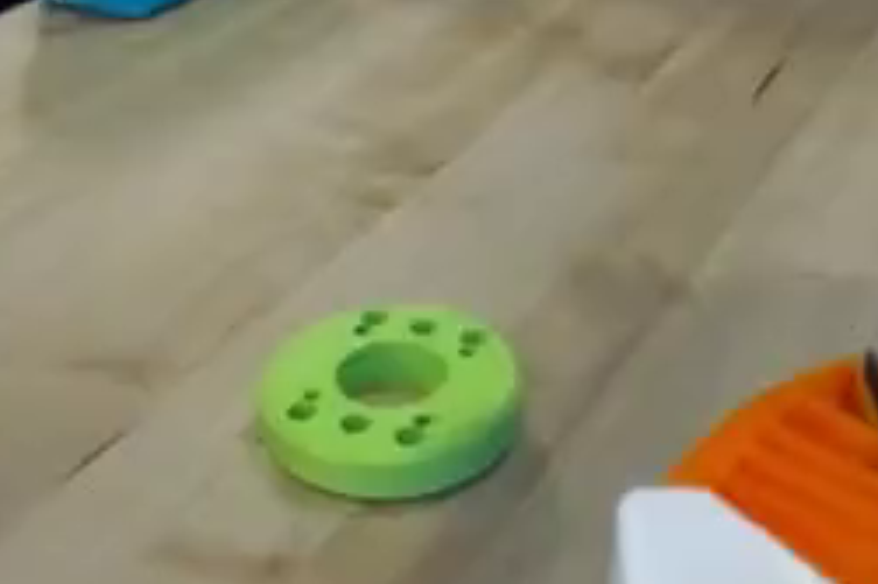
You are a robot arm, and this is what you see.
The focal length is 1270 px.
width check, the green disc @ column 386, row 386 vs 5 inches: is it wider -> No.
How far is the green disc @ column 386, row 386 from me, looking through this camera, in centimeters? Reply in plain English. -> The distance from the camera to the green disc @ column 386, row 386 is 44.6 centimeters.
